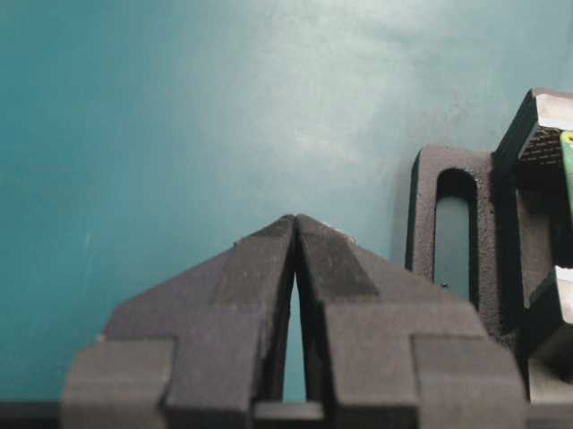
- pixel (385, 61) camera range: 0.30 meters.
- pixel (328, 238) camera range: 0.12 meters.
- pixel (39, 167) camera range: 0.24 meters.
